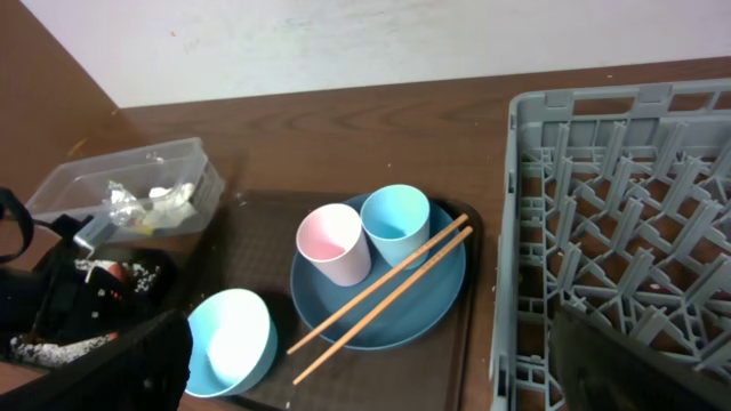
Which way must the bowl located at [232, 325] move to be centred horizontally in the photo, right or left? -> right
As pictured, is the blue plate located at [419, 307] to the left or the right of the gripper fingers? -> right
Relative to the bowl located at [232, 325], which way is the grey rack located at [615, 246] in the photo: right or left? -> right
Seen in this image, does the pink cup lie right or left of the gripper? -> left
